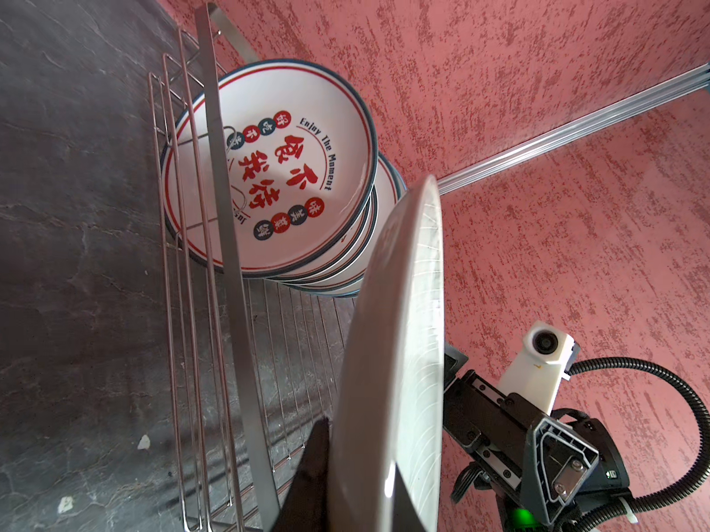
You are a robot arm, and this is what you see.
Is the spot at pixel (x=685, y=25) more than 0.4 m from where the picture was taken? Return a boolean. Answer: True
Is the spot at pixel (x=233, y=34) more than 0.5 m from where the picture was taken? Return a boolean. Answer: False
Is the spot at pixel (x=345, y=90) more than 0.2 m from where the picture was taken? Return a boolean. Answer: True
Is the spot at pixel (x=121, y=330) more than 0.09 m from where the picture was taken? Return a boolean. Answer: True
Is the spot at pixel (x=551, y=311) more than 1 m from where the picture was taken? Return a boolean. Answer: False
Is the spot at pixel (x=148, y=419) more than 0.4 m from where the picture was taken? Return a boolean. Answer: False
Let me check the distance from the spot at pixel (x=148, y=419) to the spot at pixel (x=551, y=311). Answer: 0.803 m.
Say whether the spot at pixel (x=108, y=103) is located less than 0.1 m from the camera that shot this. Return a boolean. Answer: False
